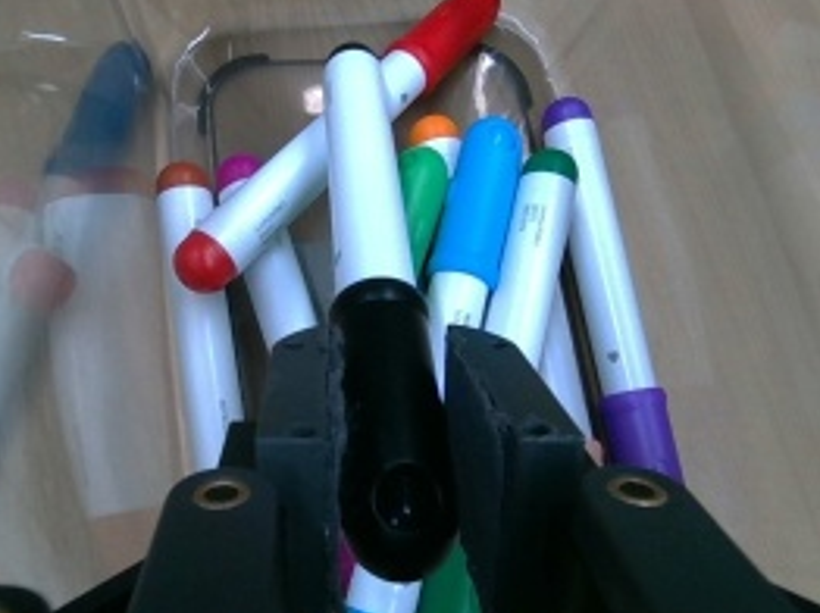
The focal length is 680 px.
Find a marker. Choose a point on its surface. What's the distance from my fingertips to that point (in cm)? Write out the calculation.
Where the fingertips would meet: pixel (387, 374), depth ≈ 11.2 cm
Marker: pixel (640, 439), depth ≈ 17.6 cm
Ahead = object depth - fingertip depth = 17.6 - 11.2 = 6.4 cm
Right of the fingertips ≈ 7.1 cm
Down from the fingertips ≈ 2.1 cm
Straight-line distance = sqrt(ahead^2 + right^2 + down^2) = sqrt(6.4^2 + 7.1^2 + 2.1^2) = 9.8 cm
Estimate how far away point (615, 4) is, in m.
0.227
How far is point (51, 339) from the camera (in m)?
0.185
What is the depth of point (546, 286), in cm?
17.0
